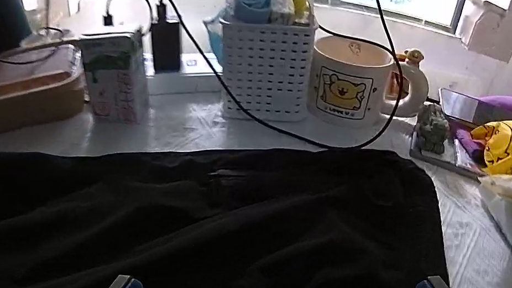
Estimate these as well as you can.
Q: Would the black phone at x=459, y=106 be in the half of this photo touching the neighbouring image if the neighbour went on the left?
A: No
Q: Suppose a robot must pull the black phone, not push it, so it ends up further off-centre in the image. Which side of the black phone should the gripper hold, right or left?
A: Right
